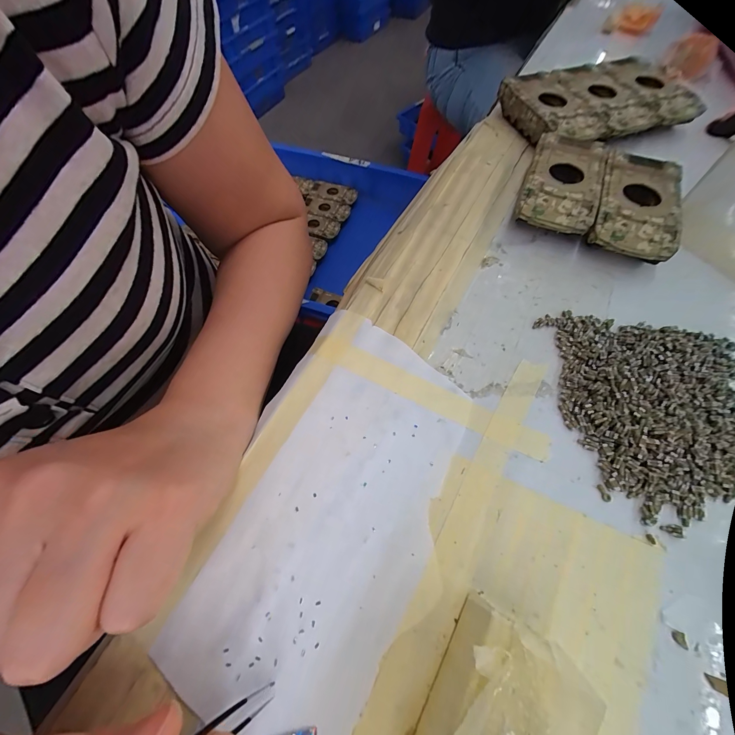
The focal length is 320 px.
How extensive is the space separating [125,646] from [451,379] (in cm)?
19.2

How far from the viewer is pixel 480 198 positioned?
0.818ft

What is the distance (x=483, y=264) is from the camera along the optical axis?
0.227 meters

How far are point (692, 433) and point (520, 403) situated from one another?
0.275ft

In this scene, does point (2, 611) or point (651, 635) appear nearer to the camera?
point (2, 611)

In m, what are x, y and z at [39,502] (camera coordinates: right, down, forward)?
(-0.099, 0.041, 0.098)

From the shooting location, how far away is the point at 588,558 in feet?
0.483

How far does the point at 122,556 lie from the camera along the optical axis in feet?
0.330

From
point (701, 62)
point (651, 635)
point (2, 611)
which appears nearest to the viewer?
point (2, 611)

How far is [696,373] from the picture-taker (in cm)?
18.0

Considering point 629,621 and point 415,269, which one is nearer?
point 629,621

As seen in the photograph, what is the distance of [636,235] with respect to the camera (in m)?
0.208

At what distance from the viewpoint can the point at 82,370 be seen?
0.171m

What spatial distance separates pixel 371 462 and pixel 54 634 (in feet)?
0.394

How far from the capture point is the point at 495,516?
6.09 inches

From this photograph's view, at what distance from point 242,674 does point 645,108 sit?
46.9 cm

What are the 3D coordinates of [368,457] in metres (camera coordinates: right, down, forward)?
(0.000, 0.047, 0.168)

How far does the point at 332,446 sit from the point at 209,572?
0.077 meters

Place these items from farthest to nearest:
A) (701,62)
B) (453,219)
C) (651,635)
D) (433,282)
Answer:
(701,62)
(453,219)
(433,282)
(651,635)

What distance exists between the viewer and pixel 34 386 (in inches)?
6.24

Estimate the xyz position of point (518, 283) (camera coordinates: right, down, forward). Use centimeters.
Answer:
(10.2, -5.7, 21.9)

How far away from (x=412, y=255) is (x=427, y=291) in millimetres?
33

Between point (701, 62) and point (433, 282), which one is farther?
point (701, 62)
